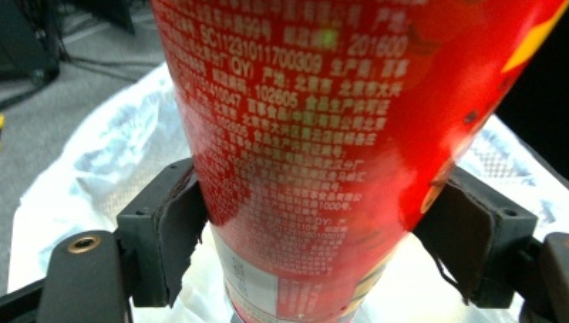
Which lies at the greater depth: the spot at (19, 192) or the can at pixel (295, 98)?
Answer: The spot at (19, 192).
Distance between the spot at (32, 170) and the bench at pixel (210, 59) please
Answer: I can't find the bench in this picture.
Determine whether the spot at (24, 29) is located at a distance greater than 1800 millimeters from the camera. Yes or no?
Answer: No.
